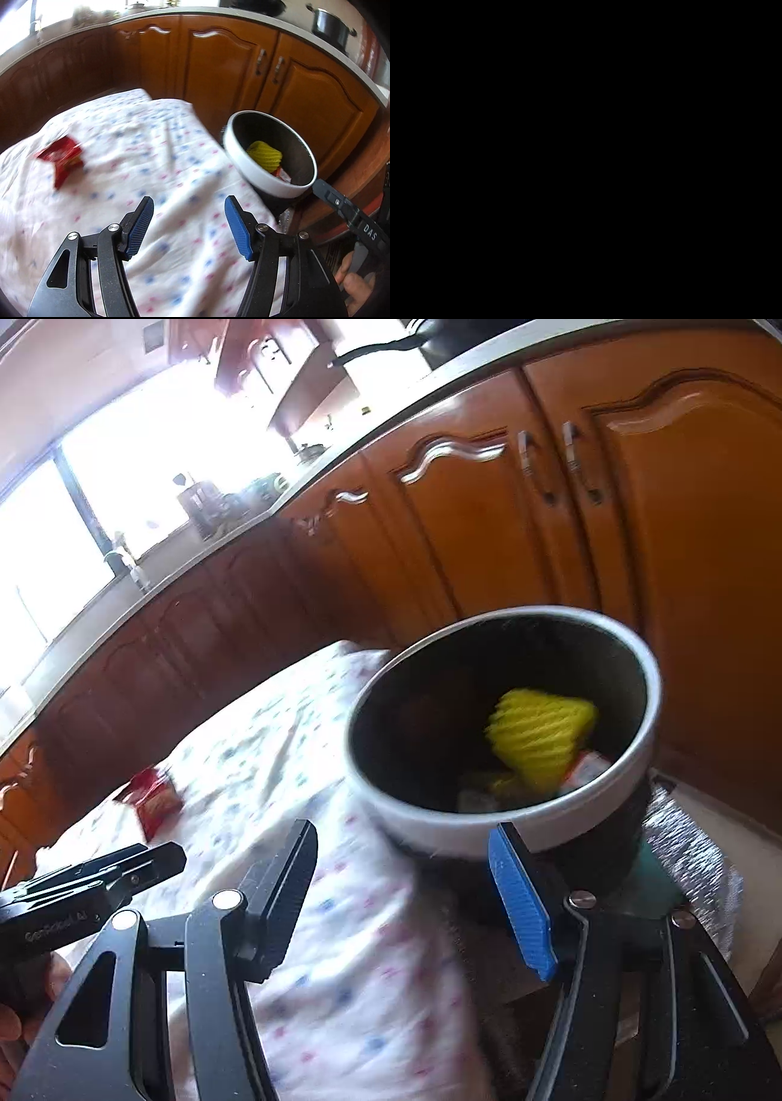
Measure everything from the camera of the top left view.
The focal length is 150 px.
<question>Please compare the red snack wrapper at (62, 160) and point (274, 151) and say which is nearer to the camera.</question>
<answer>the red snack wrapper at (62, 160)</answer>
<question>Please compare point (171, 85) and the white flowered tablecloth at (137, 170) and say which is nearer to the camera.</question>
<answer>the white flowered tablecloth at (137, 170)</answer>
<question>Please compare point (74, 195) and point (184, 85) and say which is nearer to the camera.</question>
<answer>point (74, 195)</answer>
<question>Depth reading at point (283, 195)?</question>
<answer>roughly 18.5 centimetres</answer>
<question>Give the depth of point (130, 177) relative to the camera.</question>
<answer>roughly 19.4 centimetres</answer>
